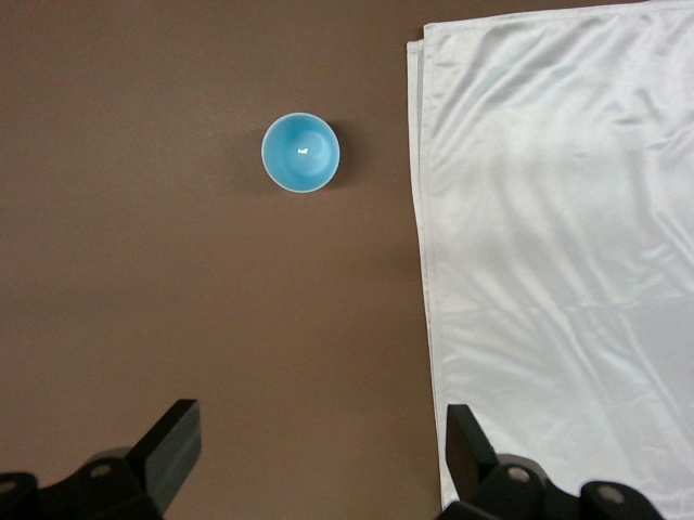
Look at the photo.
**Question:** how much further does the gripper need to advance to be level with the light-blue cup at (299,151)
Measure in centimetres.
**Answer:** 34.1 centimeters.

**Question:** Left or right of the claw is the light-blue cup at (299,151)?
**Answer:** Left.

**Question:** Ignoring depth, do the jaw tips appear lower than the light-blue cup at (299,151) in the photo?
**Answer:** Yes.

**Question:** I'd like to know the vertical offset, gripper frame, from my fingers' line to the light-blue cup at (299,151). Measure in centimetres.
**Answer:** 16.5 centimeters up.

